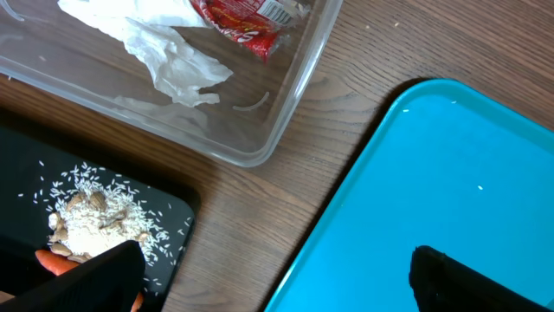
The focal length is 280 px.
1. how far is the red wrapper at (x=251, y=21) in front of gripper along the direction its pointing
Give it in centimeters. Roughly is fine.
Something like 18 cm.
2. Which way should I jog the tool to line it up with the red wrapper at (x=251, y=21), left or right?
I'd say left.
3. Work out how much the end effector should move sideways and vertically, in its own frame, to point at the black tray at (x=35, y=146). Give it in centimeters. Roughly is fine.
To line the gripper up with the black tray at (x=35, y=146) in its own frame, it should move 26 cm left and 5 cm down.
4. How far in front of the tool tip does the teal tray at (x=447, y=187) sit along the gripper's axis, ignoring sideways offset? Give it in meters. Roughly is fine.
0.18 m along the approach axis.
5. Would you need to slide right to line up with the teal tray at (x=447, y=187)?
yes
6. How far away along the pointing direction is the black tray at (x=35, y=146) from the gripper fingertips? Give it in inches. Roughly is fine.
The black tray at (x=35, y=146) is 8 in ahead.
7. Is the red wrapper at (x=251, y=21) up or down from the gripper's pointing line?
In the gripper's own frame, the vertical direction toward the red wrapper at (x=251, y=21) is up.
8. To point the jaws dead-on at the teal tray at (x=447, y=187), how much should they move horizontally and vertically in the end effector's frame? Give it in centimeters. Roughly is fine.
To line the gripper up with the teal tray at (x=447, y=187) in its own frame, it should move 18 cm right and 9 cm down.
